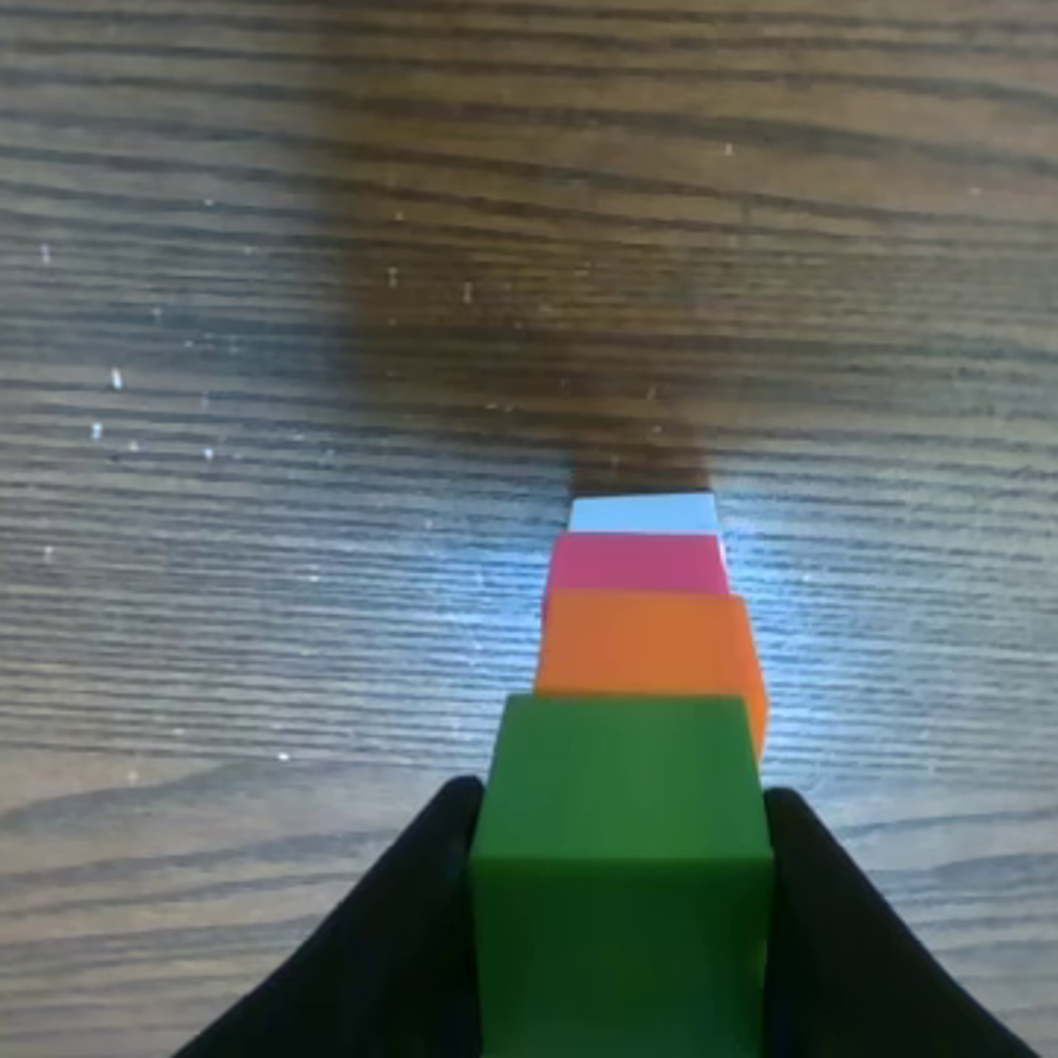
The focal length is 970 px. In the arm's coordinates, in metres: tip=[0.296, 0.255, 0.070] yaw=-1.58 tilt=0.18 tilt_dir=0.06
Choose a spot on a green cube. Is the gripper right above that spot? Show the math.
Green cube: pixel (621, 900)
Where the gripper would land: (621, 834)
Gap right in the image ~ 0.000 m
Gap up in the image ~ 0.008 m, ignoring height (the point only appears below the landing spot because of the viewpoint)
Image right, in the arm's axes = (cos(yaw), sin(yaw)) = (cos(-1.58), sin(-1.58)) = (-0.009, -1.000)
Image up, in the arm's axes = (-sin(yaw), cos(yaw)) = (1.000, -0.009)
Move = gap right * image right + gap up * image up = 0.000 * (-0.009, -1.000) + 0.008 * (1.000, -0.009) = (0.008, 0.000) m
New position = tip + move = (0.296, 0.255) + (0.008, 0.000) = (0.304, 0.255) m
Length of the move = sqrt(0.008**2 + 0.000**2) = 0.008 m
Lined up (within 0.02 m)? 0.008 < 0.02, so yes
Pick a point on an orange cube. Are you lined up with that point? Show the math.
Orange cube: pixel (653, 639)
Where the gripper would land: (621, 834)
Gap right in the image ~ 0.003 m
Gap up in the image ~ 0.014 m
Image right, in the arm's axes = (cos(yaw), sin(yaw)) = (cos(-1.58), sin(-1.58)) = (-0.009, -1.000)
Image up, in the arm's axes = (-sin(yaw), cos(yaw)) = (1.000, -0.009)
Move = gap right * image right + gap up * image up = 0.003 * (-0.009, -1.000) + 0.014 * (1.000, -0.009) = (0.014, -0.003) m
New position = tip + move = (0.296, 0.255) + (0.014, -0.003) = (0.310, 0.252) m
Length of the move = sqrt(0.014**2 + (-0.003)**2) = 0.014 m
Lined up (within 0.02 m)? 0.014 < 0.02, so yes
